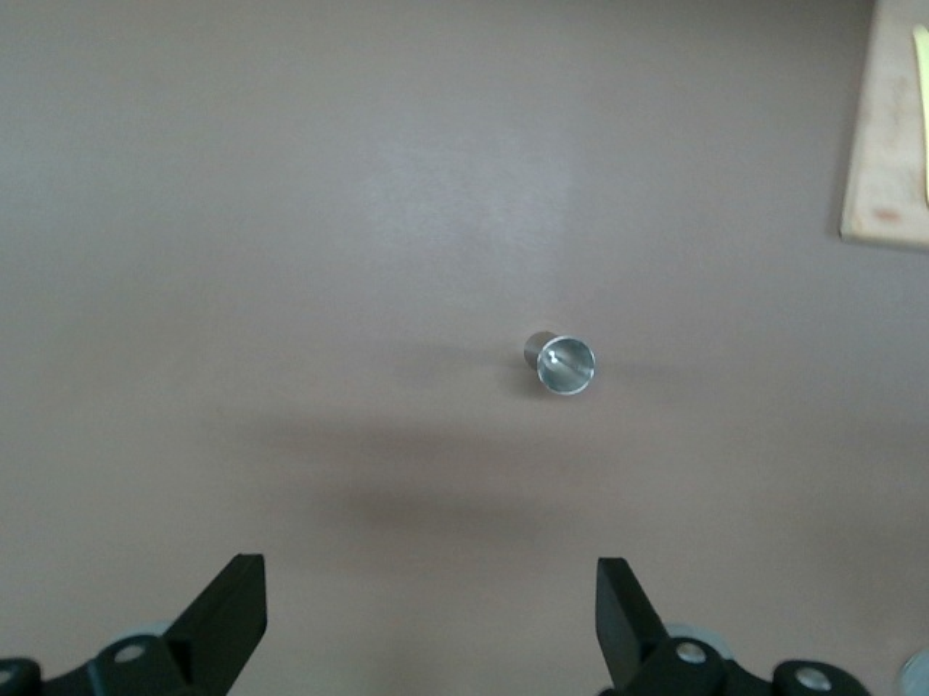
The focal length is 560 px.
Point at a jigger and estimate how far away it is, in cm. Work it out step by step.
Position in the image: (566, 363)
Edge pixels: (539, 380), (579, 340)
Span in the image = sqrt((579 - 539)^2 + (380 - 340)^2) = 57 px
True span ≈ 4.7 cm
Distance from the camera = focal length * true span / span in the image = 560 * 4.7 / 57 = 46.2 cm
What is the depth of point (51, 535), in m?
0.576
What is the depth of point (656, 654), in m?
0.105
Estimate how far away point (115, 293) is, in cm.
55.1
